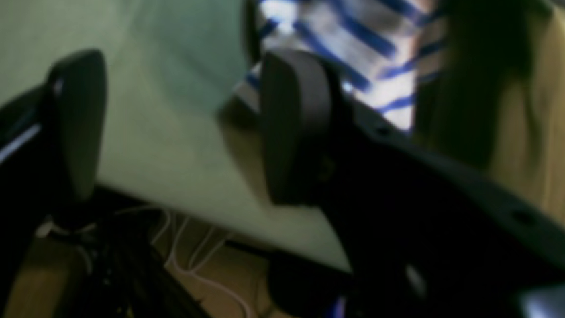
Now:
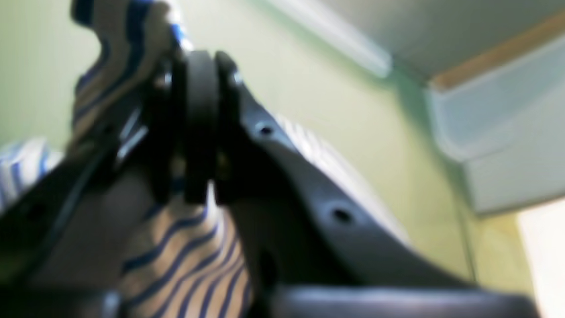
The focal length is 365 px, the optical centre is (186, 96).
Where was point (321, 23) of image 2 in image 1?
out of view
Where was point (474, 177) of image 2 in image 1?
out of view
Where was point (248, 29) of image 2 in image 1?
out of view
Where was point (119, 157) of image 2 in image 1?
on the gripper
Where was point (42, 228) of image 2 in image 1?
on the gripper
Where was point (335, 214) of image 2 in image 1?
on the gripper
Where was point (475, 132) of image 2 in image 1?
out of view
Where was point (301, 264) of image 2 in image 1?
on the gripper
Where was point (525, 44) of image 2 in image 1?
out of view
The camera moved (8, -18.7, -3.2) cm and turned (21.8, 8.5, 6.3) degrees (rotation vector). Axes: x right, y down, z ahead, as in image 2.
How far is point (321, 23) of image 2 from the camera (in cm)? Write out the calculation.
Match in image 1: out of view, so can't triangulate
Depth ≈ 66.6 cm
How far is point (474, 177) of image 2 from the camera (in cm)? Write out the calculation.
Match in image 1: out of view, so can't triangulate
Depth ≈ 63.7 cm
